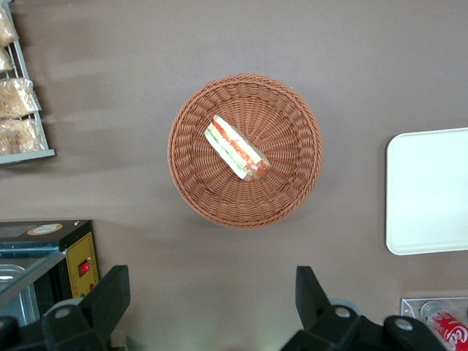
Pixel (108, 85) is 0.000 meters above the table.
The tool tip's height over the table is 0.441 meters.
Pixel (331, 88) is 0.000 meters above the table.
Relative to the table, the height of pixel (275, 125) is 0.015 meters.
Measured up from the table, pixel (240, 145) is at 0.102 meters.
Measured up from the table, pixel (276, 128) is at 0.015 meters.
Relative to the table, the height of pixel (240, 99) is 0.015 meters.
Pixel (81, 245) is 0.060 meters above the table.
